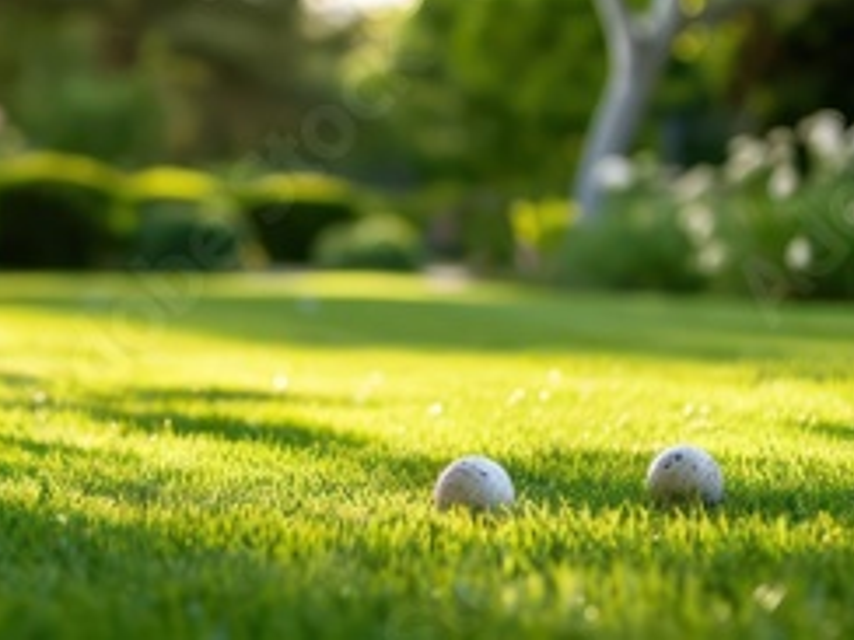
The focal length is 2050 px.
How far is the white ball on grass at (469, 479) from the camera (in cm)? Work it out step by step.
Edges: (432, 488), (514, 488)
Real size ≈ 19.4 cm
Size in the image = 514 - 432 = 82 px
Distance from the camera = focal length × real size / size in the image = 2050 × 19.4 / 82 = 485.0 cm
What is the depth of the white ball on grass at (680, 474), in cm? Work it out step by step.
Edges: (645, 478), (724, 478)
Real size ≈ 19.0 cm
Size in the image = 724 - 645 = 79 px
Distance from the camera = focal length × real size / size in the image = 2050 × 19.0 / 79 = 493.0 cm
